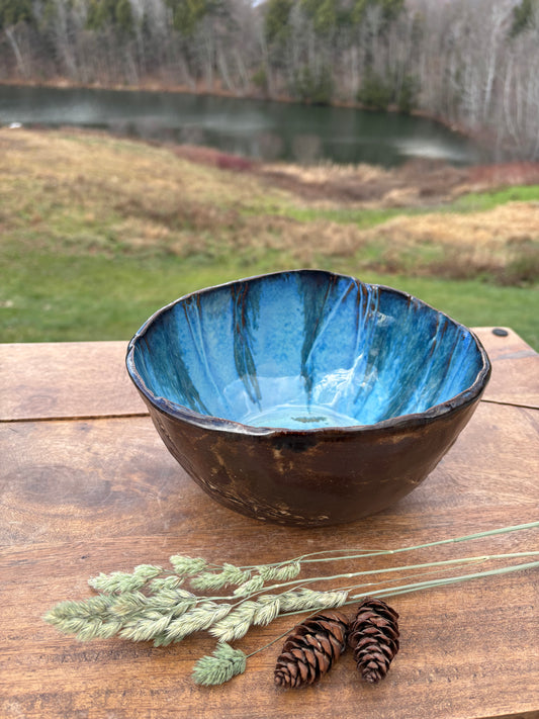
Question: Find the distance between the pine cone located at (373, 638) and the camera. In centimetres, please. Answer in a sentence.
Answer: The depth of the pine cone located at (373, 638) is 38.8 centimetres.

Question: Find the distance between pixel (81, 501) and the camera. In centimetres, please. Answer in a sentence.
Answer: The depth of pixel (81, 501) is 49.3 centimetres.

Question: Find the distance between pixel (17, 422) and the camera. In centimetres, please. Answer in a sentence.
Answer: The depth of pixel (17, 422) is 57.4 centimetres.

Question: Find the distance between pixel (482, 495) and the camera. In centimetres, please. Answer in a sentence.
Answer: The depth of pixel (482, 495) is 50.1 centimetres.

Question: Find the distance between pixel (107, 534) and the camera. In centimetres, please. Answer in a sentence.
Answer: The depth of pixel (107, 534) is 46.6 centimetres.

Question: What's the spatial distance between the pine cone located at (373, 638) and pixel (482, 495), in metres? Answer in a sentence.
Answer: Taking depth into account, the pine cone located at (373, 638) and pixel (482, 495) are 0.142 metres apart.

